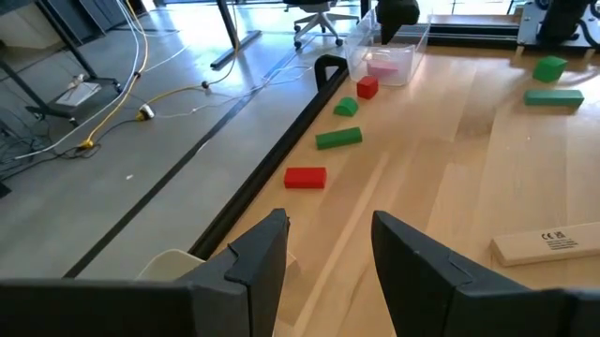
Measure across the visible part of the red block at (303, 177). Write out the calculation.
Real size ≈ 6.3 cm
Opposite edges: (284, 177), (325, 177)
Size in the image = 325 - 284 = 41 px
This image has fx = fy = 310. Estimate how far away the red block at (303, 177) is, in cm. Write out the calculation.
Depth = focal length × real size / size in the image = 310 × 6.3 / 41 = 47.6 cm
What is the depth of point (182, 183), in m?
1.787
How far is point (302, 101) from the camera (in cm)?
217.6
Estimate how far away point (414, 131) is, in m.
0.503
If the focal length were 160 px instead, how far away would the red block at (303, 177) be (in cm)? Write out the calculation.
Depth = focal length × real size / size in the image = 160 × 6.3 / 41 = 24.6 cm
